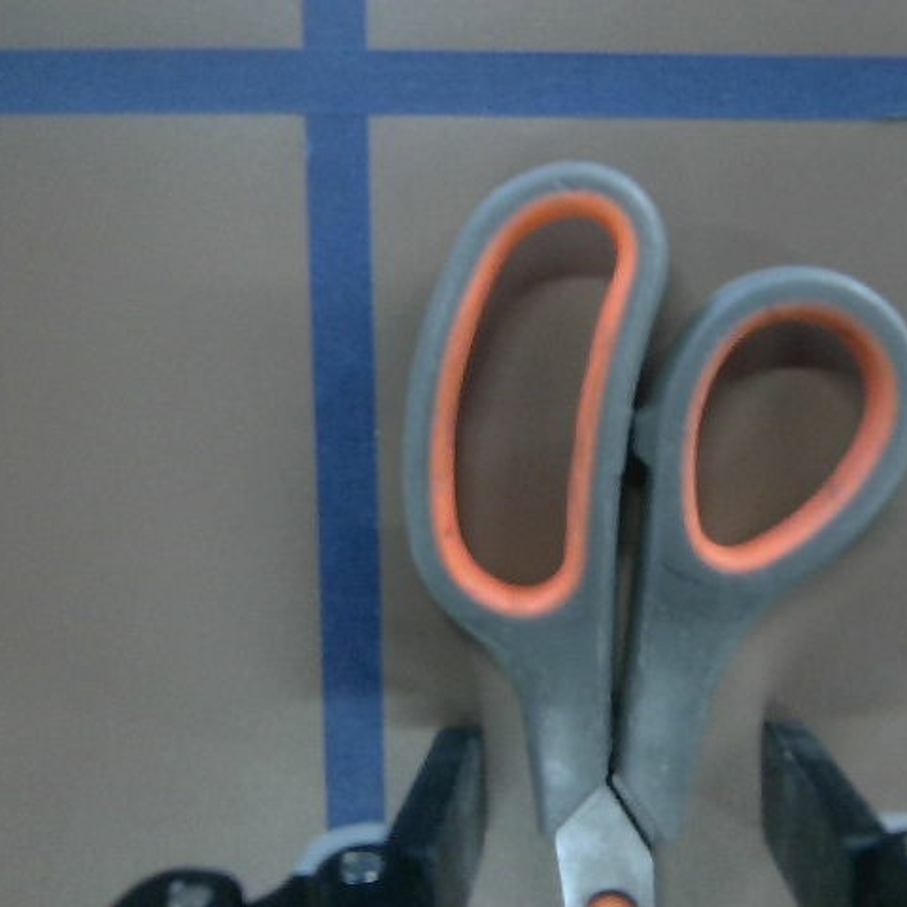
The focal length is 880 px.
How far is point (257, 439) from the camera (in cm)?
14.5
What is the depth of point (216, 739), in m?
0.150
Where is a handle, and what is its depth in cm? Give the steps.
Pixel: (547, 628)
Opposite edges: (404, 477), (618, 502)
Apparent size = sqrt((618 - 404)^2 + (502 - 477)^2) = 215 px
Physical size ≈ 3.5 cm
Depth = focal length * physical size / apparent size = 880 * 3.5 / 215 = 14.3 cm
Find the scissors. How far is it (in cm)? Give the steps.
Pixel: (611, 775)
Opposite edges: (407, 415), (754, 618)
Apparent size = sqrt((754 - 407)^2 + (618 - 415)^2) = 402 px
Physical size ≈ 6.5 cm
Depth = focal length * physical size / apparent size = 880 * 6.5 / 402 = 14.2 cm
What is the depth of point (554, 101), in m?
0.141
